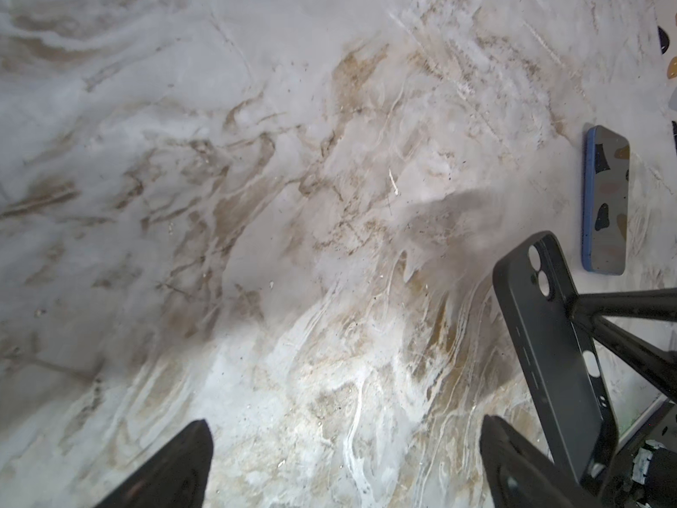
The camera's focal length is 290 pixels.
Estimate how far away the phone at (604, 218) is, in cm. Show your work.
Real span ≈ 14.6 cm
Opposite edges: (603, 273), (608, 129)
Span in pixels = √((608 - 603)² + (273 - 129)²) = 144 px
Distance = focal length × real span / span in pixels = 290 × 14.6 / 144 = 29.4 cm
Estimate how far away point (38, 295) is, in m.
0.131
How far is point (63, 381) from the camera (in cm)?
13.4
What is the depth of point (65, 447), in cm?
13.4
